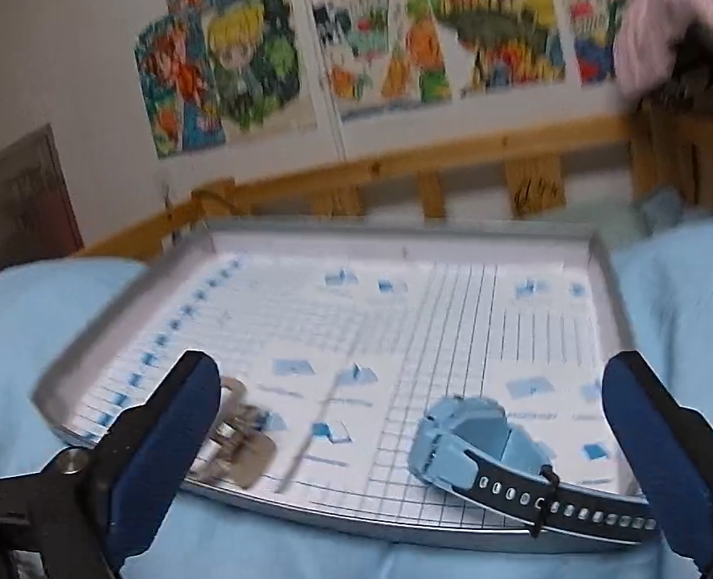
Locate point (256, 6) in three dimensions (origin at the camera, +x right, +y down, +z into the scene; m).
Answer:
(-0.250, -0.650, 1.013)

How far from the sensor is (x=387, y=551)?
19.8 centimetres

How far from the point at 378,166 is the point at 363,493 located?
2.948 ft

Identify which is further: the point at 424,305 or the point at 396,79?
the point at 396,79

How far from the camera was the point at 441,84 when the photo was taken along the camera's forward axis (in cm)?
97.2

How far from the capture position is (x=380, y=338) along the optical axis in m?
0.320

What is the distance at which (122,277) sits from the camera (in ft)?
1.396

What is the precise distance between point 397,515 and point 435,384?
0.087m

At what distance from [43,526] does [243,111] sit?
1.194 meters

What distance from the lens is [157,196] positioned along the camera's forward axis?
1.323 meters

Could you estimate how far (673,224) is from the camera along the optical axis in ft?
2.513

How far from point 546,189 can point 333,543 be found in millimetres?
897

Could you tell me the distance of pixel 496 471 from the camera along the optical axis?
16.7 centimetres

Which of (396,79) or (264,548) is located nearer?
(264,548)

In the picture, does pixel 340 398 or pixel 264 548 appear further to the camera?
pixel 340 398

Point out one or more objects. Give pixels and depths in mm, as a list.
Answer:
- dark strap [513, 493]: 163 mm

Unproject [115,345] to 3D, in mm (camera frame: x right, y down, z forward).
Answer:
(-181, 46, 341)

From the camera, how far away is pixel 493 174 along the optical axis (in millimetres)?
987
